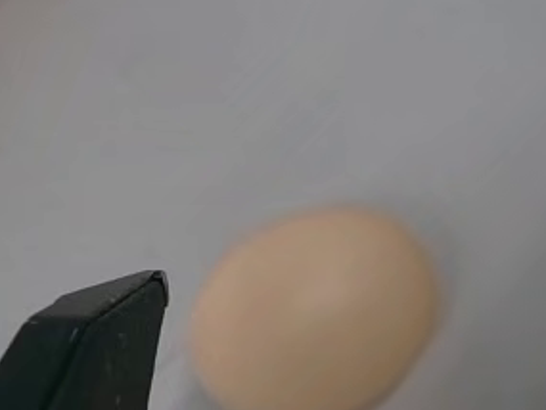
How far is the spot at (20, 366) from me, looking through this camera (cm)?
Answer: 7.1cm
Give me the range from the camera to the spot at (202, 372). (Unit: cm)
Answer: 13.5cm
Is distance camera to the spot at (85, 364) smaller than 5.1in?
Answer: yep
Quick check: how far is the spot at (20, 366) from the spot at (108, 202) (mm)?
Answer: 108mm
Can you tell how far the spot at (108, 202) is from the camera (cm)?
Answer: 17.8cm
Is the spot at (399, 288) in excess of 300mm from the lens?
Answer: nope
